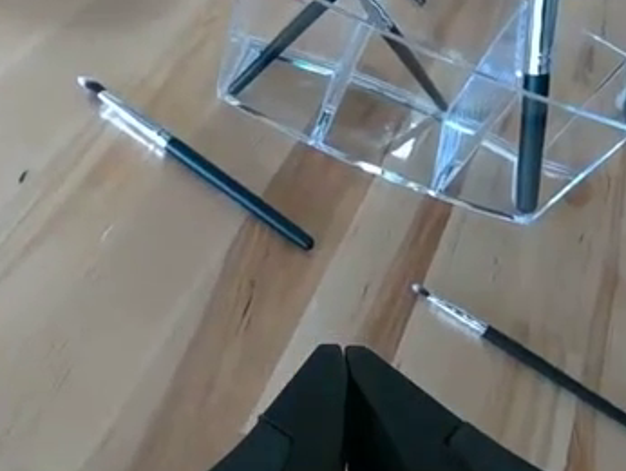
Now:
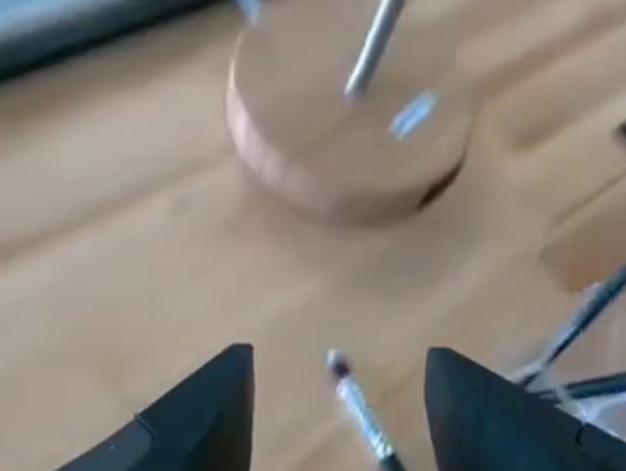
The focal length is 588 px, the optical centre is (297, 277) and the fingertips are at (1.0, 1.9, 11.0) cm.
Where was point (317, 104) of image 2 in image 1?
out of view
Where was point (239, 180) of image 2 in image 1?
out of view
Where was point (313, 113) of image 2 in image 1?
out of view
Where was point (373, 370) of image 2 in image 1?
[131, 84]
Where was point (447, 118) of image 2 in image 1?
out of view
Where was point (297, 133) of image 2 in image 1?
out of view
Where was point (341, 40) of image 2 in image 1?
out of view
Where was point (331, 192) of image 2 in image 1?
out of view
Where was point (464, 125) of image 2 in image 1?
out of view
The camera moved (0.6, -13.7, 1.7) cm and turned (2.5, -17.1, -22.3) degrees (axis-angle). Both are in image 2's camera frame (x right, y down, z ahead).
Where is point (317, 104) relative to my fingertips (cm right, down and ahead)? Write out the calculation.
Match in image 1: out of view, so can't triangulate
Estimated depth ≈ 30.9 cm
Right of the camera = (x - centre x) × depth / focal length = (317 - 297) × 30.9 / 588 = 1.1 cm
Down from the camera = (y - centre y) × depth / focal length = (104 - 277) × 30.9 / 588 = -9.1 cm
From the fingertips = (right, down, depth) - fingertips = (1.1, -9.1, 30.9) - (1.0, 1.9, 11.0) = (0.1, -11.0, 19.9) cm
Would closing now pinch that exact spot? no
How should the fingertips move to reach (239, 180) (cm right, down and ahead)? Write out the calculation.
Match in image 1: out of view, so can't triangulate
Estimated depth ≈ 32.0 cm
Right of the camera = (x - centre x) × depth / focal length = (239 - 297) × 32.0 / 588 = -3.2 cm
Down from the camera = (y - centre y) × depth / focal length = (180 - 277) × 32.0 / 588 = -5.3 cm
From the fingertips = (right, down, depth) - fingertips = (-3.2, -5.3, 32.0) - (1.0, 1.9, 11.0) = (-4.2, -7.2, 21.0) cm
Would closing now pinch that exact spot? no
